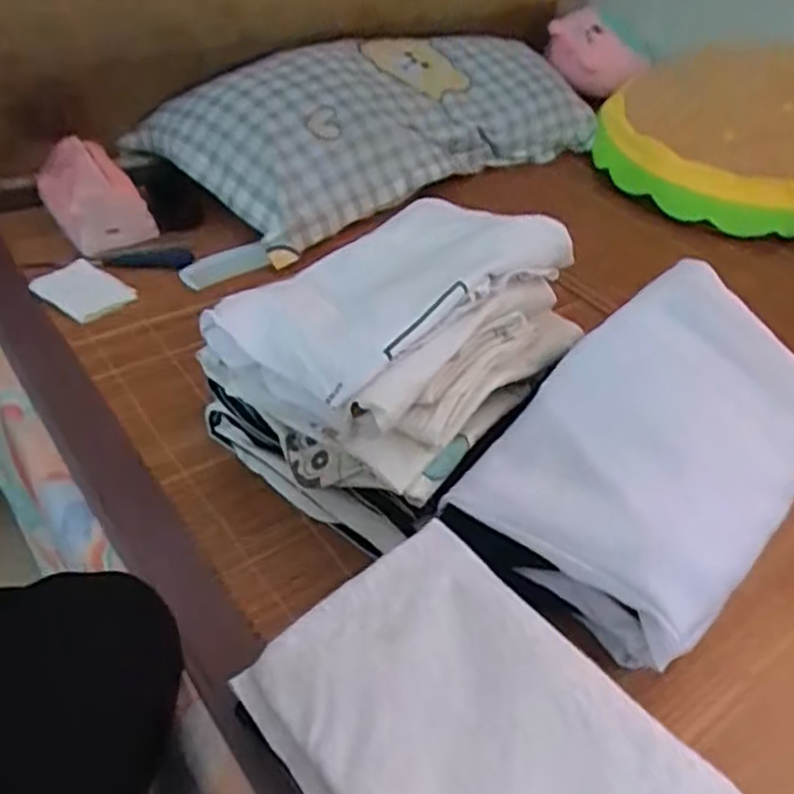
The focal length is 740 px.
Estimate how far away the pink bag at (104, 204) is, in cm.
81.6
